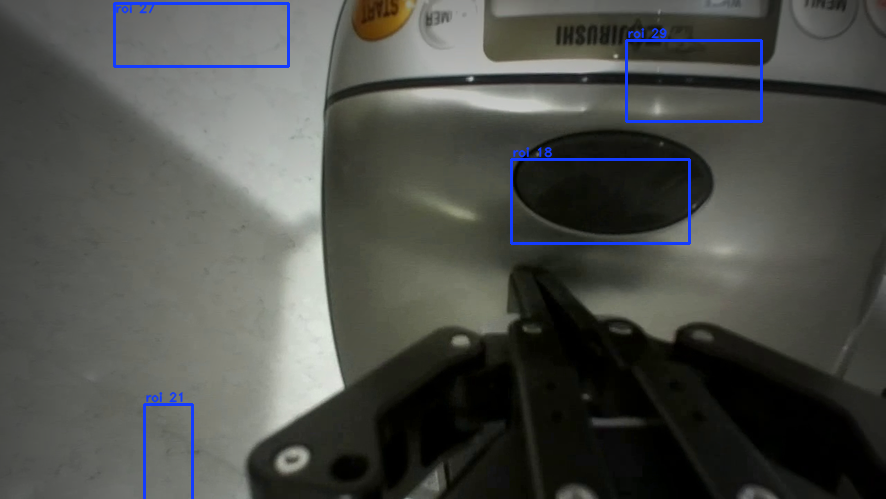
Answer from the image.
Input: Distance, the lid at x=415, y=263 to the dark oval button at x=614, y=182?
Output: 7.7cm
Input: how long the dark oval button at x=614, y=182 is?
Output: 6.2cm
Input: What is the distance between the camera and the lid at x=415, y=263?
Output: 19.4cm
